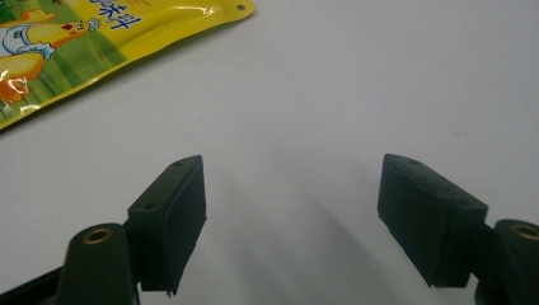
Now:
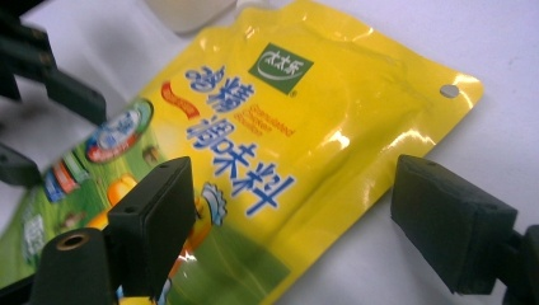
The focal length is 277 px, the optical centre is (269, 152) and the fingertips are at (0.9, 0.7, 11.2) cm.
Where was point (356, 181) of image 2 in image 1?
[177, 31]
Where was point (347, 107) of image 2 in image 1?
out of view
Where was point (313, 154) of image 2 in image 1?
[156, 13]
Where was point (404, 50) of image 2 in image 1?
out of view
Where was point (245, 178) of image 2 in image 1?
[116, 18]
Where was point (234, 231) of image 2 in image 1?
[100, 34]
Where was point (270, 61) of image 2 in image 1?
out of view
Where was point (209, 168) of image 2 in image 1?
[95, 11]
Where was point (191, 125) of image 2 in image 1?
out of view
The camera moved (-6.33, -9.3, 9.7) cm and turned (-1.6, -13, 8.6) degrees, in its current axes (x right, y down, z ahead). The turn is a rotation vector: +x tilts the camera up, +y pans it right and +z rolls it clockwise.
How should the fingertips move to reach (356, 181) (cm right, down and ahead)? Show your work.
Same point in image 1: (177, 31)
Lens distortion: small
Corrected for the turn = (177, 31) rotated by (1.6, 13, -8.6) degrees = (225, 38)
Disparity in y = 38 - 181 = -143 px
Pixels from centre = 38 - 152 = -114 px
Depth = (focal length * move down - pixels from centre * move ahead) / disparity = (277 * (-9.3) - (-114) * 9.7) / (-143) = (-2576.1 - (-1105.8)) / (-143) = -1470.3 / (-143) = 10.3 cm
Right of the camera = (x - centre x) * depth / focal length = (356 - 269) * 10.3 / 277 = 3.2 cm
Down from the camera = (y - centre y) * depth / focal length = (181 - 152) * 10.3 / 277 = 1.1 cm
Offset = (right, down, depth) - fingertips = (3.2, 1.1, 10.3) - (0.9, 0.7, 11.2) = (2.3, 0.4, -0.9) cm
Between the fingers? maybe
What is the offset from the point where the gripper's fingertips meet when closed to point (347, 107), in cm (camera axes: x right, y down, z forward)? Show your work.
Same point in image 1: out of view, so can't triangulate
Depth by eye ~ 11.1 cm
Right of the camera = (x - centre x) * depth / focal length = (347 - 269) * 11.1 / 277 = 3.1 cm
Down from the camera = (y - centre y) * depth / focal length = (107 - 152) * 11.1 / 277 = -1.8 cm
Offset = (right, down, depth) - fingertips = (3.1, -1.8, 11.1) - (0.9, 0.7, 11.2) = (2.2, -2.5, -0.1) cm
Between the fingers? no
